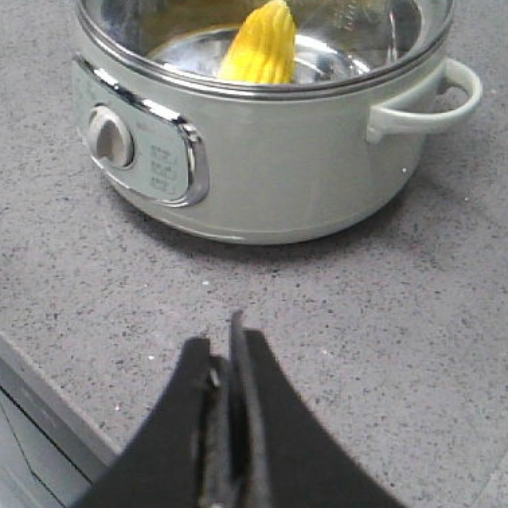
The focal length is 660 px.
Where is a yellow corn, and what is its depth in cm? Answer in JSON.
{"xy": [261, 55], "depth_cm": 44.5}
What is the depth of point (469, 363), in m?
0.385
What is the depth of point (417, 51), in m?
0.367
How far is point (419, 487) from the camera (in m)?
0.335
